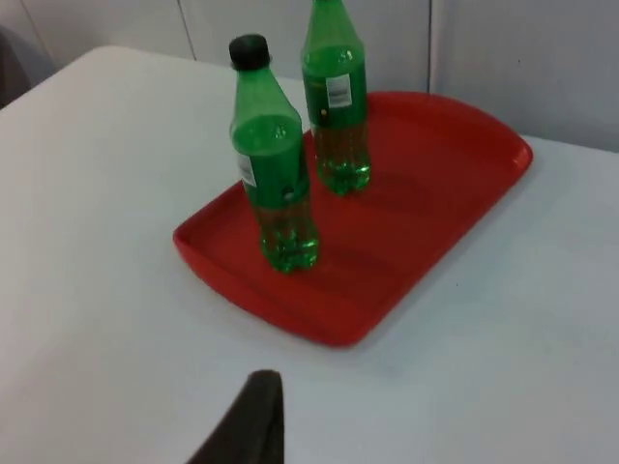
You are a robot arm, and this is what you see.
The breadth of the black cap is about 2.8 centimetres.
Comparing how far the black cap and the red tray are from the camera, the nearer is the black cap.
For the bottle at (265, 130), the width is 5.7 centimetres.
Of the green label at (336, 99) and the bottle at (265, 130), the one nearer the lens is the bottle.
